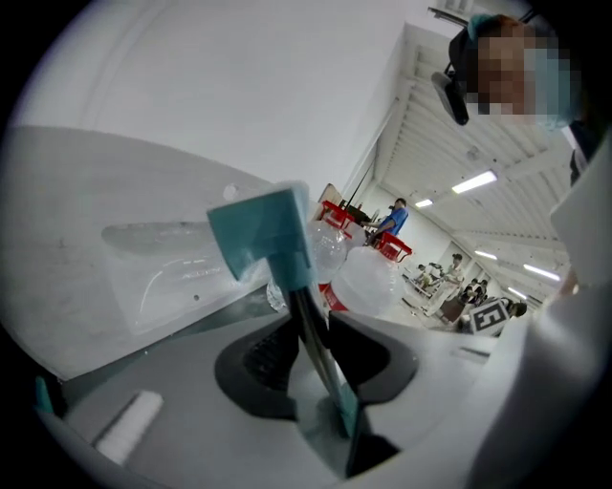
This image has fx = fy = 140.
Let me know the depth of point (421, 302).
I'd say 310 centimetres.

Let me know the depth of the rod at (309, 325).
I'd say 9 centimetres.

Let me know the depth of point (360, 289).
I'd say 48 centimetres.

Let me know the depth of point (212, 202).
I'd say 24 centimetres.

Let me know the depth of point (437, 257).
I'd say 478 centimetres.

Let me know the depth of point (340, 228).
I'd say 56 centimetres.

